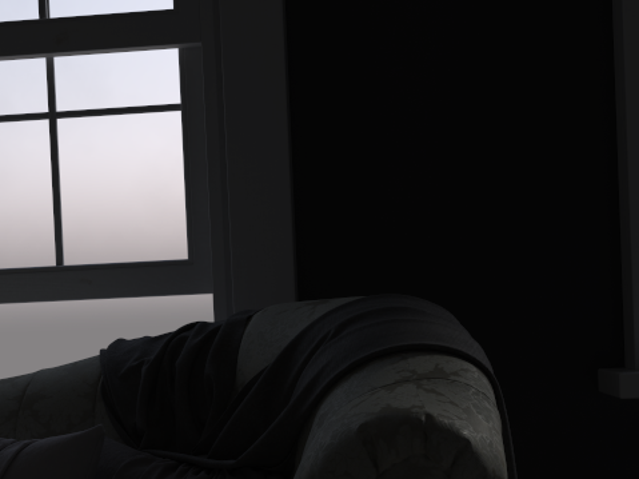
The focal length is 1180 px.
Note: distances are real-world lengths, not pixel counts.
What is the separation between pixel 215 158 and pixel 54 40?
0.59 meters

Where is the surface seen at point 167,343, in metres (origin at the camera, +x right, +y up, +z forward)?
(-0.37, -0.25, 2.83)

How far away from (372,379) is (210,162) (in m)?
1.48

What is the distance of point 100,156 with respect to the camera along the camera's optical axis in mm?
3530

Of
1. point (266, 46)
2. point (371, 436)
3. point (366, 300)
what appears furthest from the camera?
point (266, 46)

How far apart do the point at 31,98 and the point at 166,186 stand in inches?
19.2

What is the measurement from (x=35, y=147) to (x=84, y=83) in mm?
241

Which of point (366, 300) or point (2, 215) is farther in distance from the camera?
point (2, 215)

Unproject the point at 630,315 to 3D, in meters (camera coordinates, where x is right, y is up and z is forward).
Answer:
(0.87, -0.22, 3.36)

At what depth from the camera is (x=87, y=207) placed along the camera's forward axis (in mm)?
3521

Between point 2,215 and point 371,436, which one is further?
point 2,215

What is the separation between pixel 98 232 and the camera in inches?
138

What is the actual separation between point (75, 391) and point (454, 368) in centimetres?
116

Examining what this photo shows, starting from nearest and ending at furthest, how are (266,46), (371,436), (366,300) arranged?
(371,436) < (366,300) < (266,46)

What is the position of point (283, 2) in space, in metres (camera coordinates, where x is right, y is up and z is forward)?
(-0.11, 0.68, 3.47)

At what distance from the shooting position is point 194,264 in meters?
3.47

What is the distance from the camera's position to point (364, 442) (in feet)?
5.95

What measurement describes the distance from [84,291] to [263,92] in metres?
0.78

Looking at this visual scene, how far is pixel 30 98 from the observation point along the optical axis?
140 inches

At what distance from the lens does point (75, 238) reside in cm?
352

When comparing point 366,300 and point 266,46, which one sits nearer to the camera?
point 366,300

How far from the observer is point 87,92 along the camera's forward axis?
3.54m

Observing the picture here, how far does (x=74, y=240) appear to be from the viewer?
11.5 ft
